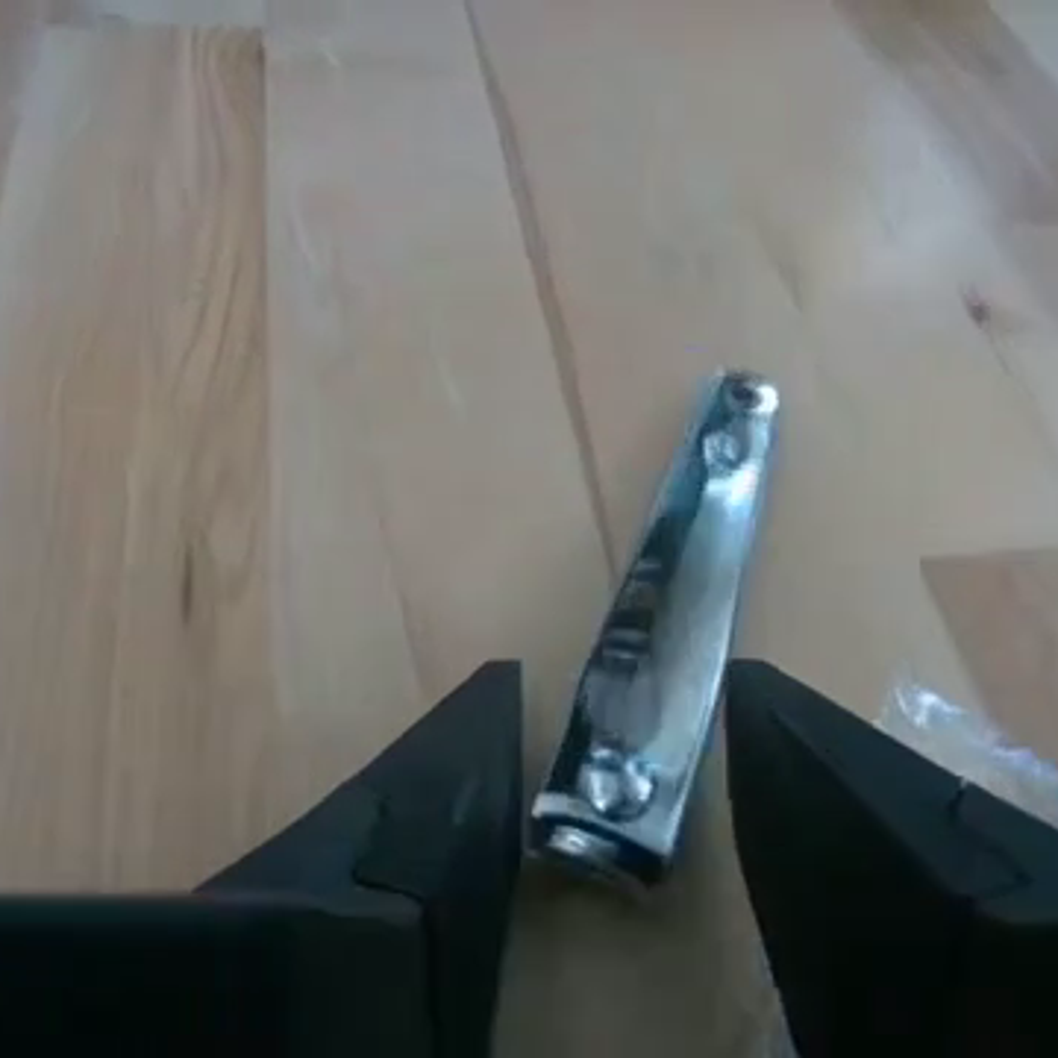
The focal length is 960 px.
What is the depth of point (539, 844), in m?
0.098
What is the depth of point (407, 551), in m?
0.127
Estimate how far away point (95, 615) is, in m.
0.117
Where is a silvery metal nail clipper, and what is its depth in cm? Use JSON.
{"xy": [618, 783], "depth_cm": 9.7}
